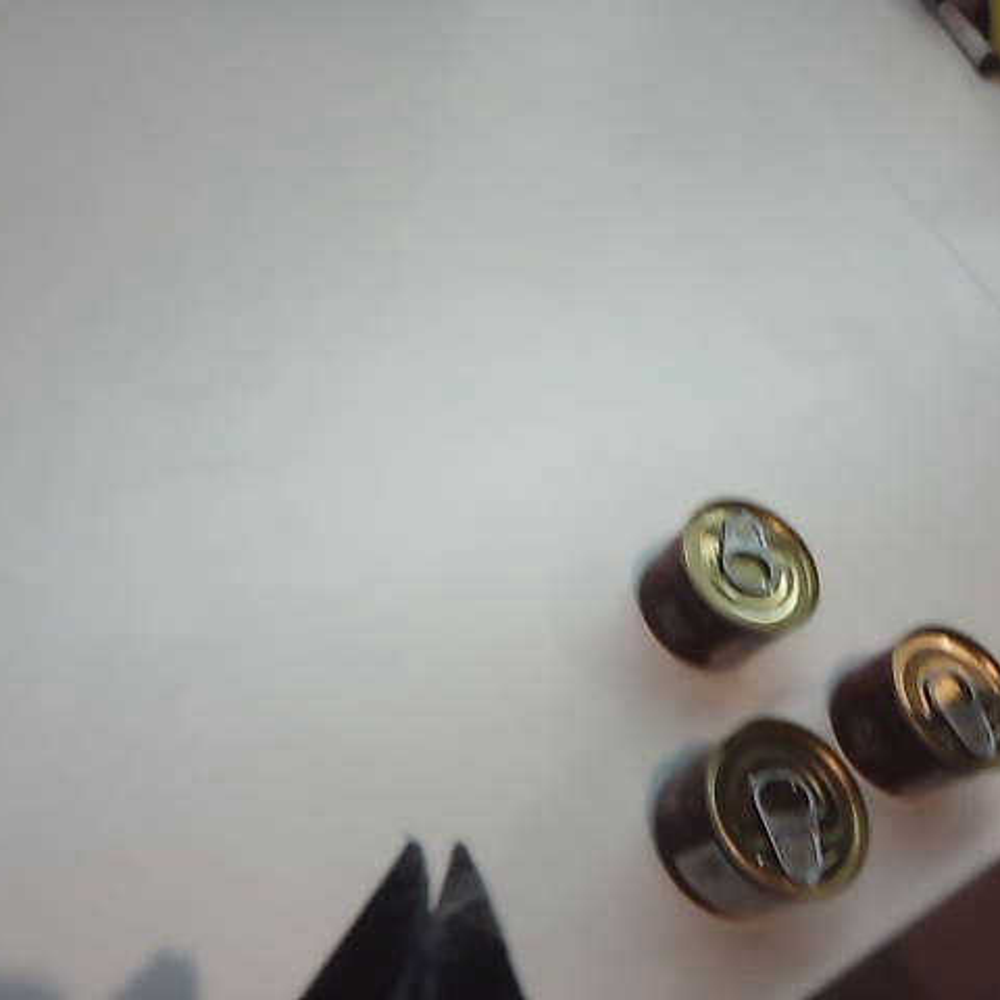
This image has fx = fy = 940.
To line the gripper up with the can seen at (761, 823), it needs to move 8 centimeters right.
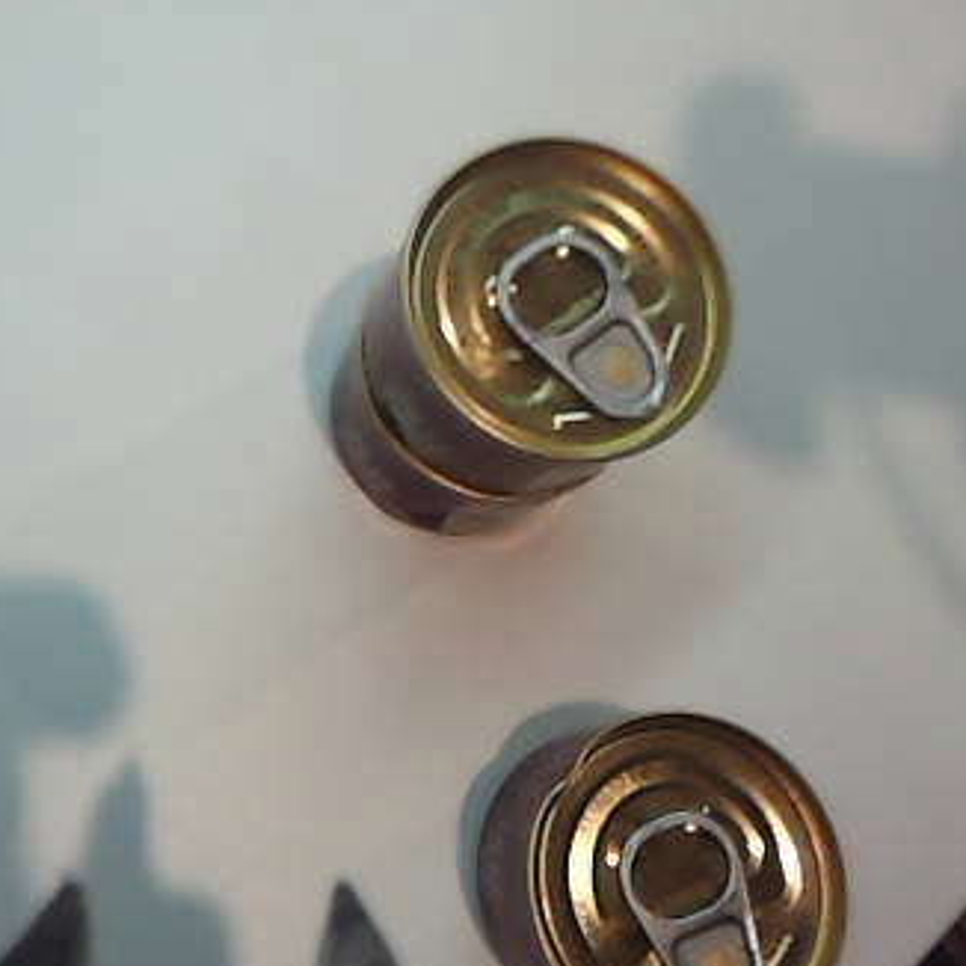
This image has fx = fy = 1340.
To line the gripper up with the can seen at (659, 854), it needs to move 6 centimeters right.
